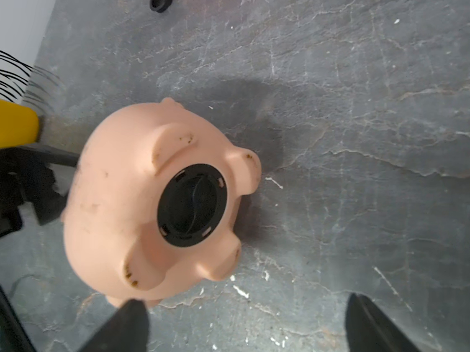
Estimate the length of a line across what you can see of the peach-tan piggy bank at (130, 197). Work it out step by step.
True span ≈ 9.0 cm
Opposite edges: (73, 180), (232, 229)
Apparent span = √((232 - 73)² + (229 - 180)²) = 166 px
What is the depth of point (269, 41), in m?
0.227
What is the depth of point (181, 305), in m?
0.219
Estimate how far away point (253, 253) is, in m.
0.194
